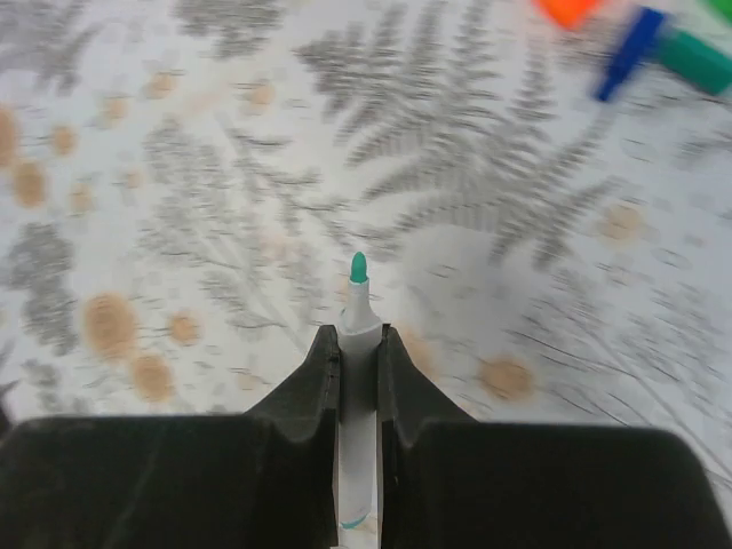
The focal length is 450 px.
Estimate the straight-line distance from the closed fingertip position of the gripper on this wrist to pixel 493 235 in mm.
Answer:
84

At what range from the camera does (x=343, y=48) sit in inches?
8.33

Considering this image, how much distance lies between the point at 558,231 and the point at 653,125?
0.054m

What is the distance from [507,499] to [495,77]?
0.197 metres

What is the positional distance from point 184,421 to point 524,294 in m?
0.181

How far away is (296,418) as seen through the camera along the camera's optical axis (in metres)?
0.076

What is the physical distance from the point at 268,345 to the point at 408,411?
167mm

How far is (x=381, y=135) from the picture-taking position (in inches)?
8.24

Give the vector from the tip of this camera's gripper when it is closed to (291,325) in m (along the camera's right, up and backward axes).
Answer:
(-0.037, -0.004, -0.081)

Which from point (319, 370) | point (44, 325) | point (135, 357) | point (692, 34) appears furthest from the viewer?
point (44, 325)

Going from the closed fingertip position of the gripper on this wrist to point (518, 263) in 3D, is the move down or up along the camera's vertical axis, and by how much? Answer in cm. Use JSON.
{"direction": "up", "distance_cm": 2.6}

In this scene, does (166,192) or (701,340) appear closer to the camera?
(701,340)

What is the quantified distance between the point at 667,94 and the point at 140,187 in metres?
0.259

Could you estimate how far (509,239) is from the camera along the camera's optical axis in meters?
0.195

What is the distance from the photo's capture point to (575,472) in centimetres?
3.2

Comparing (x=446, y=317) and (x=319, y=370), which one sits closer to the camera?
(x=319, y=370)

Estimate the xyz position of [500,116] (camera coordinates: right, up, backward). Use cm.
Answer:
(5.8, 7.1, -19.3)

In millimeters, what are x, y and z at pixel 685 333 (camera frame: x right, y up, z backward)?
(128, -22, -178)

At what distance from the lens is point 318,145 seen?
0.718ft

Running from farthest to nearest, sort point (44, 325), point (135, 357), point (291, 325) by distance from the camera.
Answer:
point (44, 325)
point (135, 357)
point (291, 325)

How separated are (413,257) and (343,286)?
0.037 meters

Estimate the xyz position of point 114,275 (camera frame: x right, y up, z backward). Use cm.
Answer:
(-14.8, 0.3, -26.2)

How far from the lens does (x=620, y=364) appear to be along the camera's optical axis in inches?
7.31

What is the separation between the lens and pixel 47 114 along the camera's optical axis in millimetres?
270

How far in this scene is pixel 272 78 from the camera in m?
0.224

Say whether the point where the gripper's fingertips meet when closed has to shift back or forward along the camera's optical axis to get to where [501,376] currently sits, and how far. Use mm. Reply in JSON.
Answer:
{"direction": "forward", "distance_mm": 51}

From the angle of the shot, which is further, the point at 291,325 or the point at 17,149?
the point at 17,149
